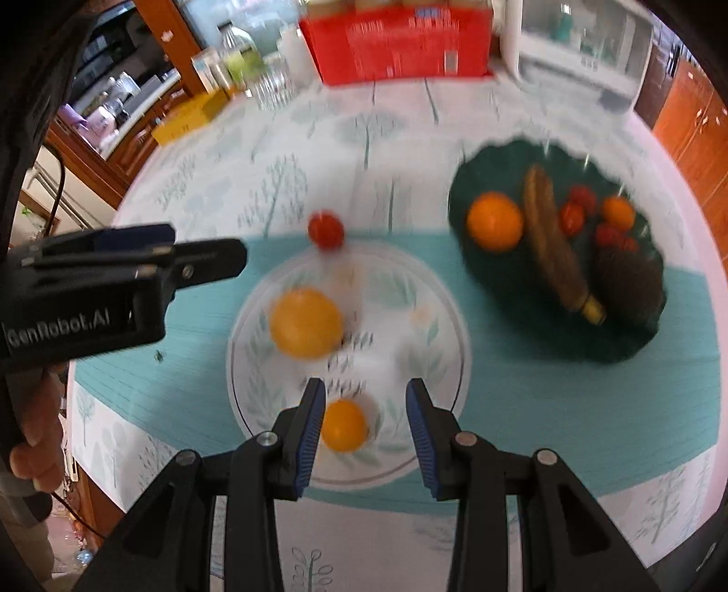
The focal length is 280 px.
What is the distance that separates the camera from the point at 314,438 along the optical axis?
90mm

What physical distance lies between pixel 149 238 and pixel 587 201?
0.352 m

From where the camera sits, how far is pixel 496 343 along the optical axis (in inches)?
7.59

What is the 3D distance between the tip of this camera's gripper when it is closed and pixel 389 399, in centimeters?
7.2

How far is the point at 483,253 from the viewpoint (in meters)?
0.198

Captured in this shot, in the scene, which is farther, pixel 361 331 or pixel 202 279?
pixel 361 331

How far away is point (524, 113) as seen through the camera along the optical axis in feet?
0.894

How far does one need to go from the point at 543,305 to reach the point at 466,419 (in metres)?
0.103

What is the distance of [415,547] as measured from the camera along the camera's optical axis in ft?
0.499

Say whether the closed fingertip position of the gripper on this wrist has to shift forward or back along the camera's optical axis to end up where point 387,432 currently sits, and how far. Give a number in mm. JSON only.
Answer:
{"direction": "forward", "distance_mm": 58}

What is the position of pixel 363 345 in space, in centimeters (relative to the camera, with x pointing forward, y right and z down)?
(21.1, -0.1, 2.5)

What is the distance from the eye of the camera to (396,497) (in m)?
0.170

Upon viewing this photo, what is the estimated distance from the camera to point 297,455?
72mm

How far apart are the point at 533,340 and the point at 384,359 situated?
118 mm

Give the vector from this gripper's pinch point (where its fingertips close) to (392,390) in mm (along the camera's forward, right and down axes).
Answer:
(67, 19, 20)

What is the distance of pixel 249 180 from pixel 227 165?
7.4 centimetres

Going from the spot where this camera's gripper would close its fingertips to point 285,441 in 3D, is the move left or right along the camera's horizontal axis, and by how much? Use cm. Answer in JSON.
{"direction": "left", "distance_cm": 2.6}

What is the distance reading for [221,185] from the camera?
0.313 metres

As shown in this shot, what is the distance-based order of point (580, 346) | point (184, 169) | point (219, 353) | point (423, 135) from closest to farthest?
point (580, 346) → point (219, 353) → point (423, 135) → point (184, 169)

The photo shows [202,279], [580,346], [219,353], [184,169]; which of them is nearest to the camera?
[202,279]

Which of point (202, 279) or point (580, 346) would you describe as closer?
point (202, 279)

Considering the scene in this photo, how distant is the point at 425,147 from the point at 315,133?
0.498 ft

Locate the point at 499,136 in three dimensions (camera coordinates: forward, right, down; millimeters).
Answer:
(261, 164, -216)

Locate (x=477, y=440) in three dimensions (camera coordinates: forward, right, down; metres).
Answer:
(0.075, 0.035, 0.039)

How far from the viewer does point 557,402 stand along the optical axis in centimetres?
16.8

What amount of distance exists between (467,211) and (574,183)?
15.2 centimetres

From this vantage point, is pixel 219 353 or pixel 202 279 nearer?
pixel 202 279
